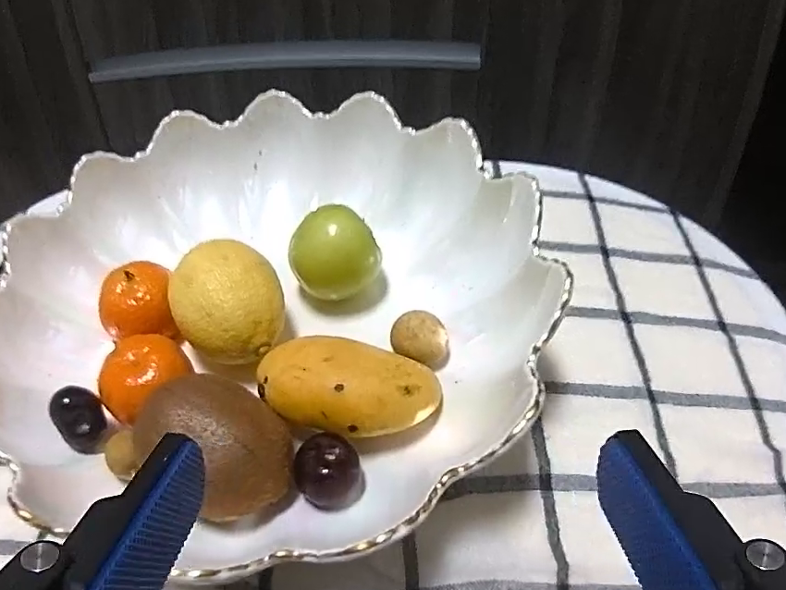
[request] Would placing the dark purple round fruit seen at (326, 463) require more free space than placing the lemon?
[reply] no
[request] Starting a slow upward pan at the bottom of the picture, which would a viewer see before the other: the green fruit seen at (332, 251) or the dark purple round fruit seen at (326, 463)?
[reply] the dark purple round fruit
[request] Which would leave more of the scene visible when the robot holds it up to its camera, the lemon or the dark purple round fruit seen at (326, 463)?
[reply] the dark purple round fruit
